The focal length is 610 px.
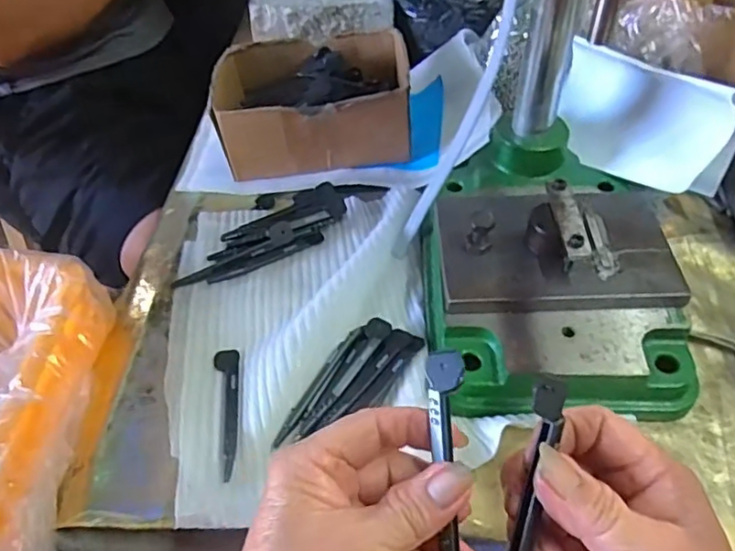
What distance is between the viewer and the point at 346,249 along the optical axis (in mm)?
475

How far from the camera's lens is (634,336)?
14.44 inches

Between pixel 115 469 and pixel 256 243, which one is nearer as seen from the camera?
pixel 115 469

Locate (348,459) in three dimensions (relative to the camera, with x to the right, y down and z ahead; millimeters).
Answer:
(-8, 74, 240)

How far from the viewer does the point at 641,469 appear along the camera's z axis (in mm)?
234

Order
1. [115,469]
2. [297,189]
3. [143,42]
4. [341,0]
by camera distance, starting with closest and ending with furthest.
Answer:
[115,469] < [297,189] < [341,0] < [143,42]

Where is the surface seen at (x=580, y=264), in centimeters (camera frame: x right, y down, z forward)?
(13.6, -0.6, 38.9)

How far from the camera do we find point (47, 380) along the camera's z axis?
371 mm

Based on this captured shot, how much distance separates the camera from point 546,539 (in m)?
0.234

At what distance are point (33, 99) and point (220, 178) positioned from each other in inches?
14.99

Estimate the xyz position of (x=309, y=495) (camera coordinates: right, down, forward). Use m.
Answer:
(-0.022, 0.083, 0.223)

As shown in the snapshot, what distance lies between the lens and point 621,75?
1.601 ft

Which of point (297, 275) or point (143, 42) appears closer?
point (297, 275)

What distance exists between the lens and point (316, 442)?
0.237 meters

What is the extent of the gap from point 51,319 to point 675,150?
449 millimetres

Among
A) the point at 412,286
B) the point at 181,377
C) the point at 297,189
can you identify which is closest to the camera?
the point at 181,377

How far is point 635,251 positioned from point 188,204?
35.6 cm

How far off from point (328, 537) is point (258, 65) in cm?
46.2

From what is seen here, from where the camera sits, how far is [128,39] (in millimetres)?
768

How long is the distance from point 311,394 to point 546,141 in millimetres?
269

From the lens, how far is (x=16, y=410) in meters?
0.347

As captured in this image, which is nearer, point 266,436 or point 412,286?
point 266,436

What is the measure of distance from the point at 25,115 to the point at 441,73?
51.0cm
